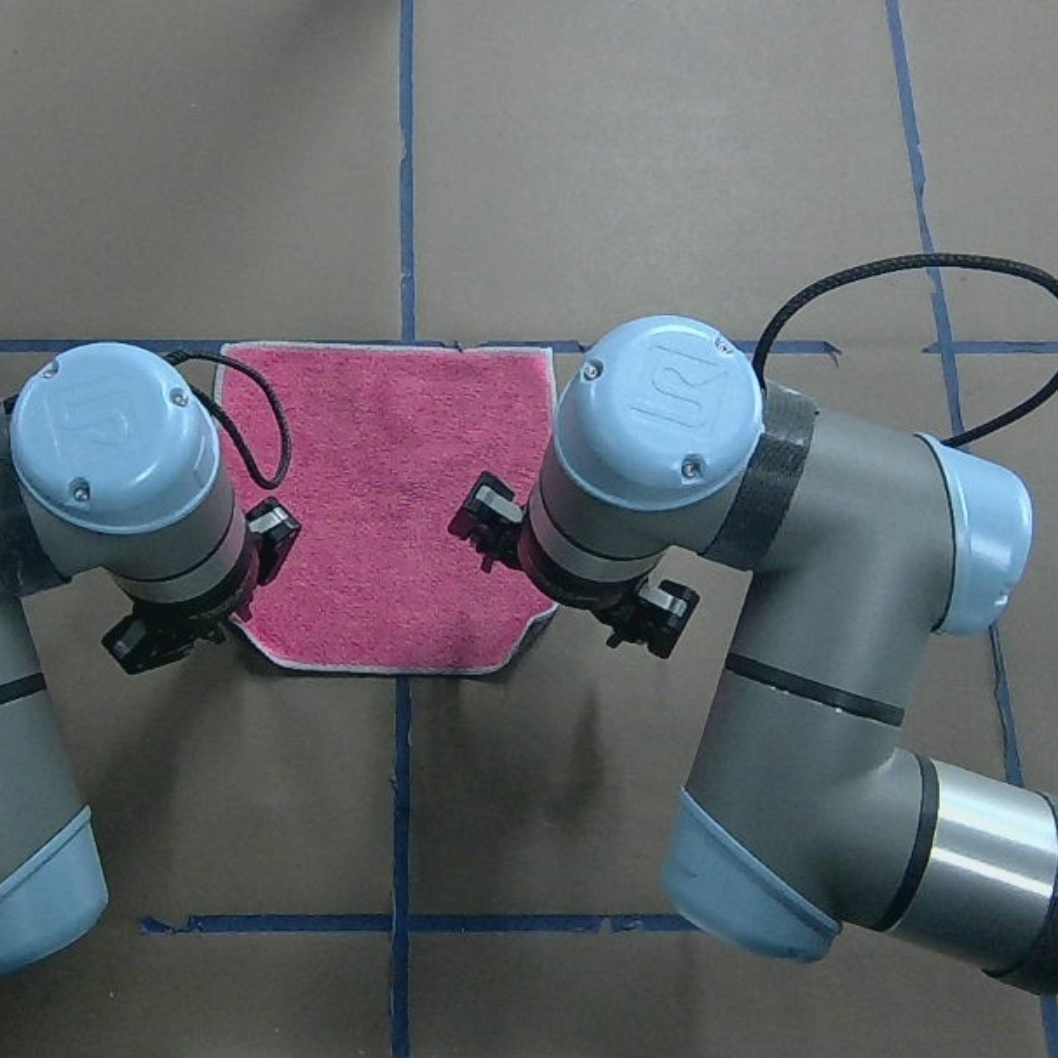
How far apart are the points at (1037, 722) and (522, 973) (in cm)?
37.5
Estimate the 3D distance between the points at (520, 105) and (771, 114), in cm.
20.1
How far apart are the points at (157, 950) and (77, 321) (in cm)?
44.5
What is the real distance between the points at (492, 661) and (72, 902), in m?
0.370
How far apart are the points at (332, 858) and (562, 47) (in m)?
0.655
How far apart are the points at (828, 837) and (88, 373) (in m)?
0.347
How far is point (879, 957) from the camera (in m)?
0.751
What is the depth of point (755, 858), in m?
0.482
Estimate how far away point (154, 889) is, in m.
0.763
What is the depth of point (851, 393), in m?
0.890
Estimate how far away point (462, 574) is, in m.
0.830
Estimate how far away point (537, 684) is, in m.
0.813
